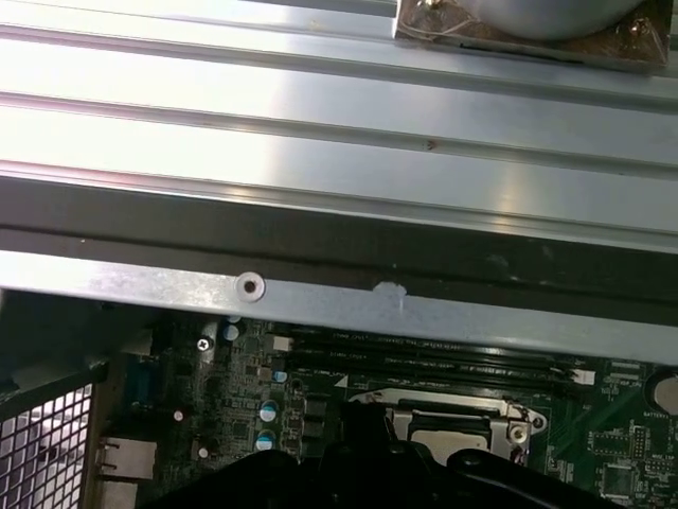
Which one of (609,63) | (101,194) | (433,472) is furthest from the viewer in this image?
(609,63)

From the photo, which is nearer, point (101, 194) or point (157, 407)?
point (101, 194)

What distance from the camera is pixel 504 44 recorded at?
24.1 centimetres

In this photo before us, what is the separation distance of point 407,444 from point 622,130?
237 mm

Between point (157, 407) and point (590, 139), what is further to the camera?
point (590, 139)

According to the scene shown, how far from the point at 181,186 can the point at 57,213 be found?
0.595 feet

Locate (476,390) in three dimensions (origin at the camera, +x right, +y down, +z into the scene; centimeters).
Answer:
(7.2, 6.7, 21.5)

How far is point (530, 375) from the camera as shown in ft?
0.706

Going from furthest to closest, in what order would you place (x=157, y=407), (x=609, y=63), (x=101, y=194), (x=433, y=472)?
(x=609, y=63), (x=157, y=407), (x=433, y=472), (x=101, y=194)

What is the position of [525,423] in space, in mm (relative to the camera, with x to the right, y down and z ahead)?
(96, 83, 212)

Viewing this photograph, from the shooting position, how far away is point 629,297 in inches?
2.72

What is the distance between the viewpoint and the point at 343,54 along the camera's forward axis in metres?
0.247

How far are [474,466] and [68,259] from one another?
10.3 centimetres

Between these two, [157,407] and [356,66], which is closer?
[157,407]

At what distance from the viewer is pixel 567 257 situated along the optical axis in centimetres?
6.8

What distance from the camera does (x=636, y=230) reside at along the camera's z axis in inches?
9.41

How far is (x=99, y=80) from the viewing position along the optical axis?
24.3 cm

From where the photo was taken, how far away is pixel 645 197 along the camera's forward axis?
0.793 feet

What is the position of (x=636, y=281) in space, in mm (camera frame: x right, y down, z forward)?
(49, 4, 69)

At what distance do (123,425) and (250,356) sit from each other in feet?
0.214

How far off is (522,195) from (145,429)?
235 mm

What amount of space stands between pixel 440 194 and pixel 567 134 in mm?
85

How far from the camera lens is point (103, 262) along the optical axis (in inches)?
2.71
